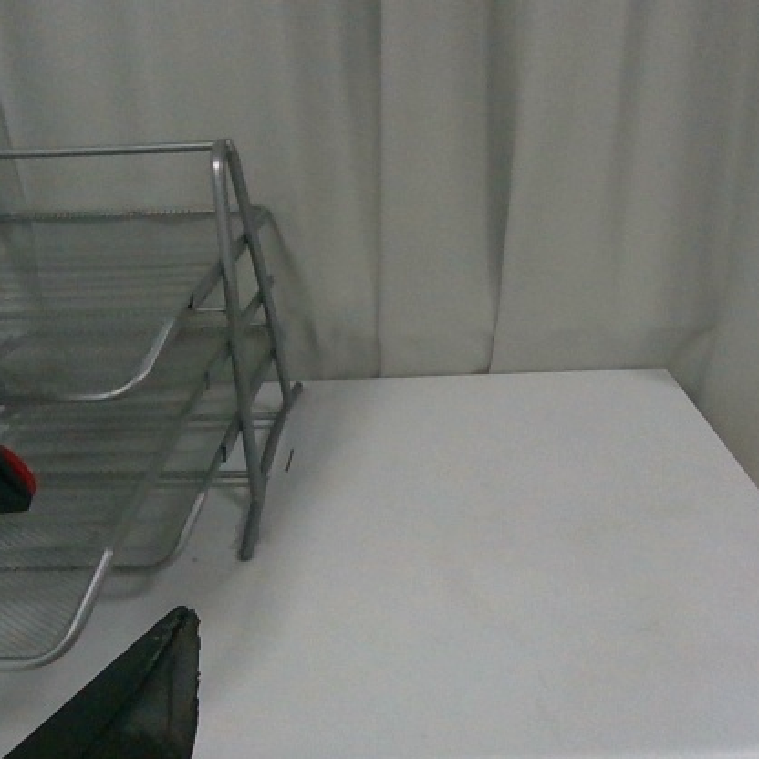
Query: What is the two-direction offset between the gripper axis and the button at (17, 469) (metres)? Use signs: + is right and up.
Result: -0.200, -0.118
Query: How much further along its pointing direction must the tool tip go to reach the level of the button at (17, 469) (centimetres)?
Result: 22.5
